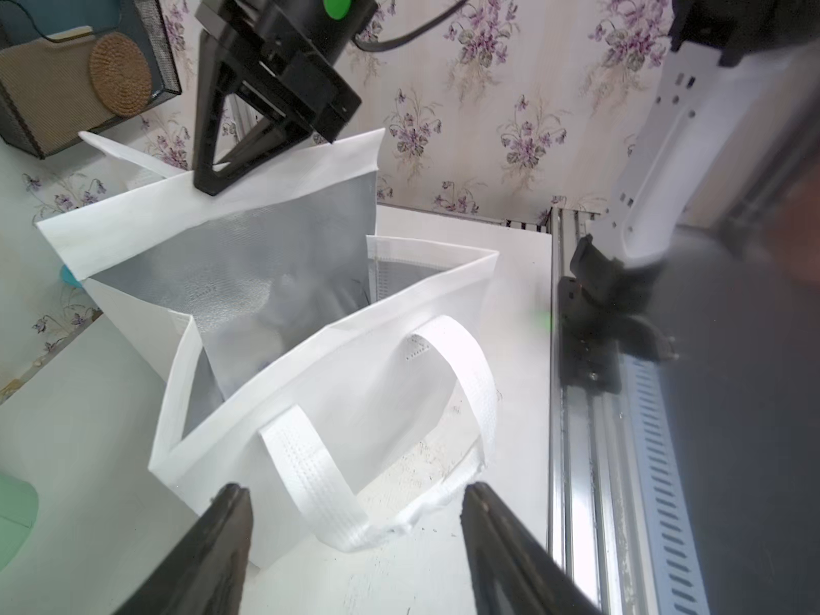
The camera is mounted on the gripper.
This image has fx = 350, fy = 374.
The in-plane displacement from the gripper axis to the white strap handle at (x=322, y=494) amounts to 1.8 centimeters to the left and 6.8 centimeters down.
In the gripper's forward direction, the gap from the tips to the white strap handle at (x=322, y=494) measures 5.0 centimeters.
